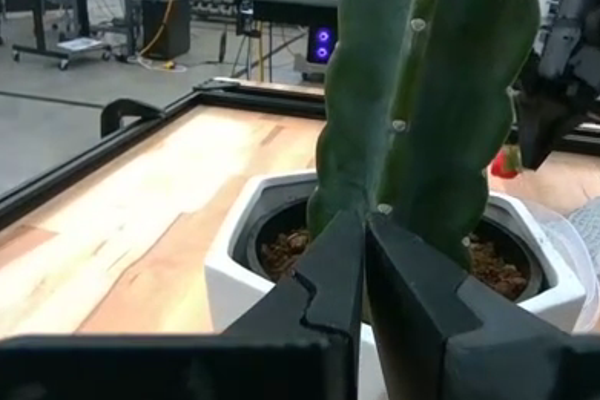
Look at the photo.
**Give the along-axis distance from the fingertip plane to the cactus at (436, 48).**
5.3 cm.

**Give the up/down error between the gripper's forward axis and the cactus at (436, 48), measured in the wrist camera view.**
3.2 cm up.

**side-to-side offset of the cactus at (436, 48) from fingertips**
2.5 cm right.

